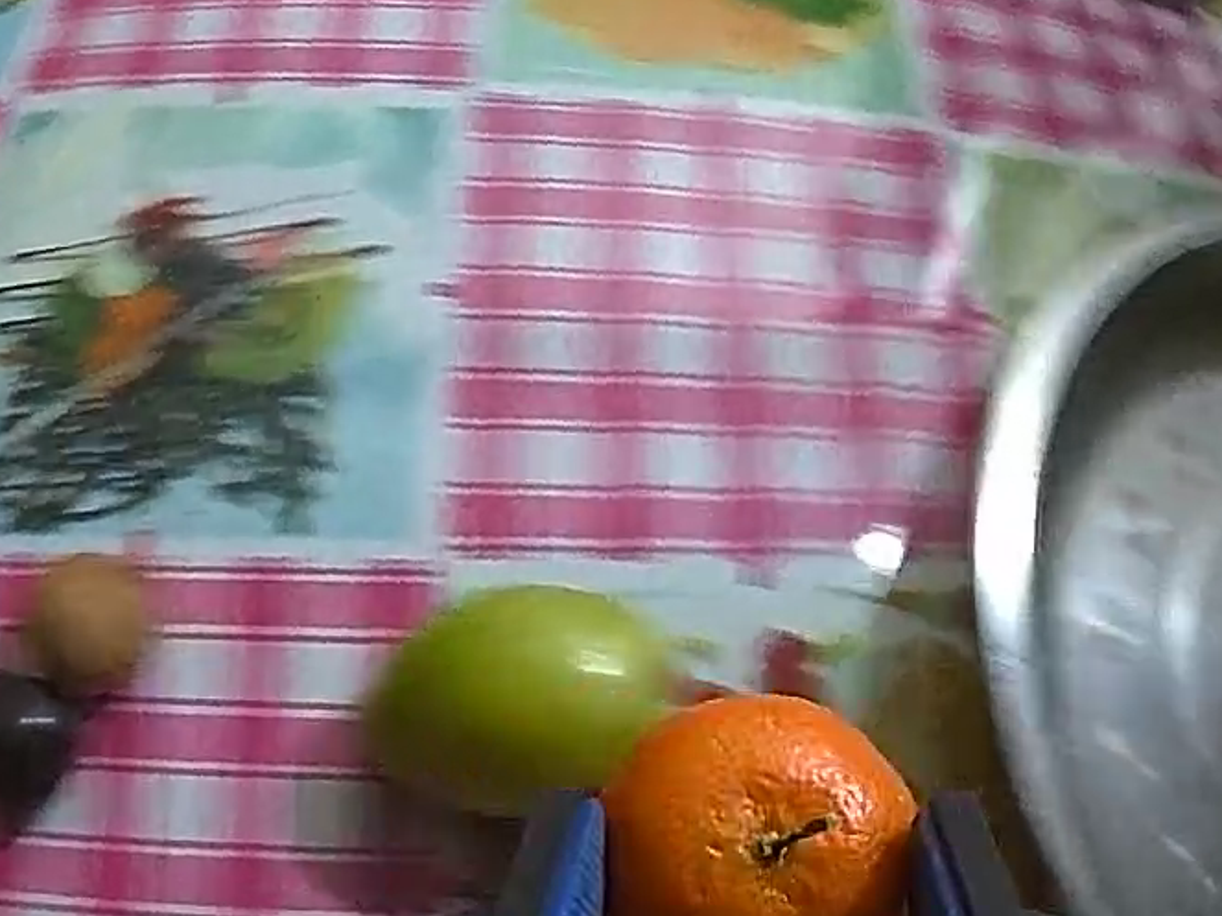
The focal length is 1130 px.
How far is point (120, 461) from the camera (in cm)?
20.2
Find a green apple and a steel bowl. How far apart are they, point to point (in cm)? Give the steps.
Green apple: pixel (524, 692), depth ≈ 16.9 cm
Steel bowl: pixel (1221, 566), depth ≈ 24.8 cm
Gap across the image ≈ 14.5 cm
Depth gap = 24.8 - 16.9 = 7.9 cm
Distance = sqrt(gap across the image^2 + depth gap^2) = sqrt(14.5^2 + 7.9^2) = 16.5 cm
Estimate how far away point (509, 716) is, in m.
0.168
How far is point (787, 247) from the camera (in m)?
0.257
